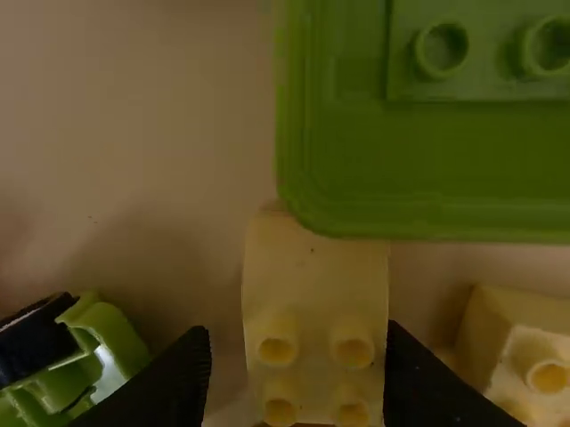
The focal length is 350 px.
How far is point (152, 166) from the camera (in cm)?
9.3
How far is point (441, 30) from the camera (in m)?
0.059
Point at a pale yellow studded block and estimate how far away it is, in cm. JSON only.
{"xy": [315, 294], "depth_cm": 7.4}
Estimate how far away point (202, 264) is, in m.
0.099
